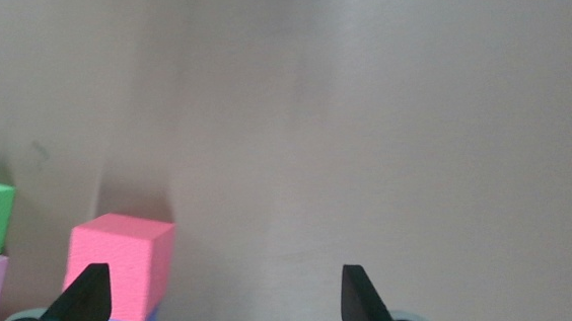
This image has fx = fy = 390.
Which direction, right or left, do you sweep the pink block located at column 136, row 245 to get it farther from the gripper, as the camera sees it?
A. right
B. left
B

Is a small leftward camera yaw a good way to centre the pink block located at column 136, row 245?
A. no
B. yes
B

